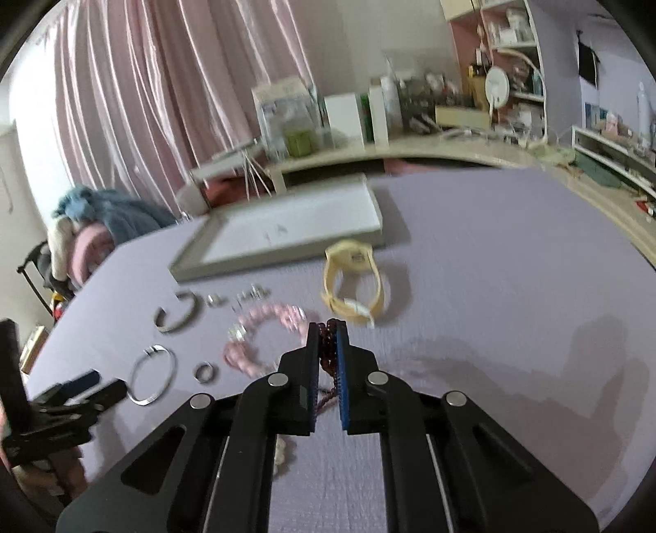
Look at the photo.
Question: How far away does pixel x=452, y=165 sit from the point where this was shot? Report lengths in centimeters. A rough figure will do.
Answer: 64 centimetres

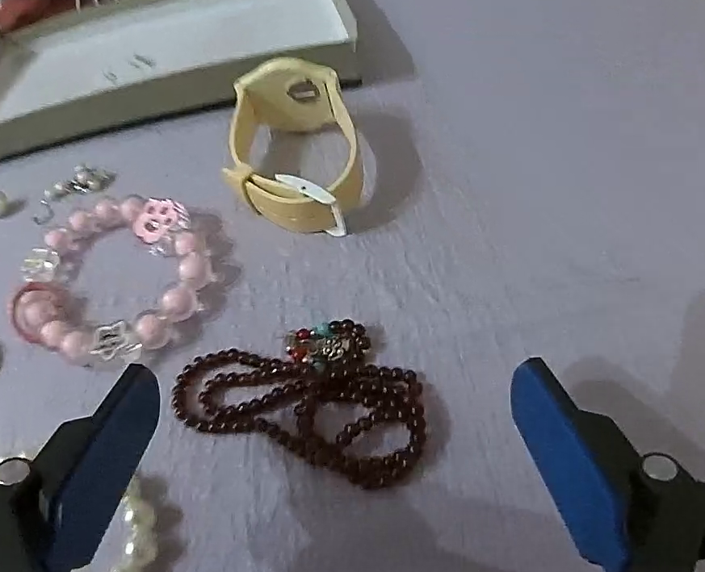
Question: How far away does pixel x=147, y=287 sit from the point where this was shot? Report lengths in centimeters. A rough figure will do.
Answer: 17 centimetres

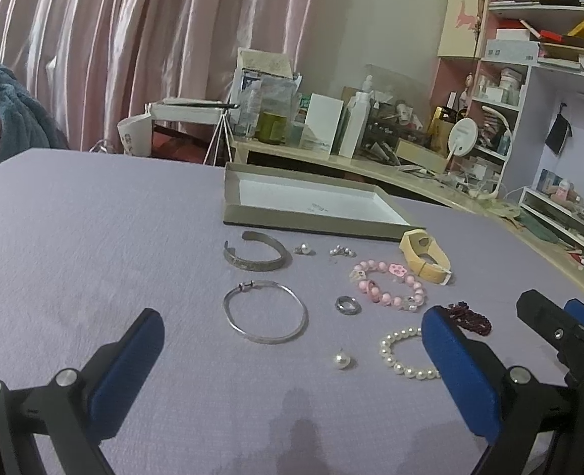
Question: How far away does pixel x=59, y=320 sit from the point where this was shot? Report lengths in centimeters. A rough figure will do.
Answer: 18 centimetres

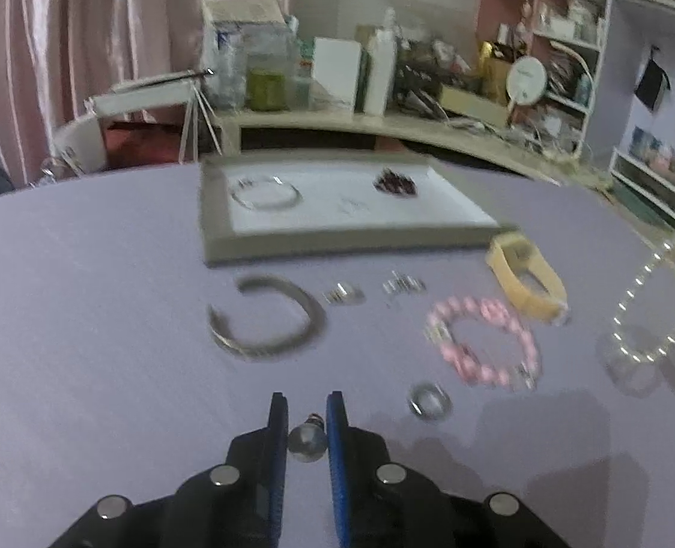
Question: How far away does pixel x=188, y=56 sit from the point where this was shot? Report lengths in centimeters. A rough figure will do.
Answer: 87 centimetres

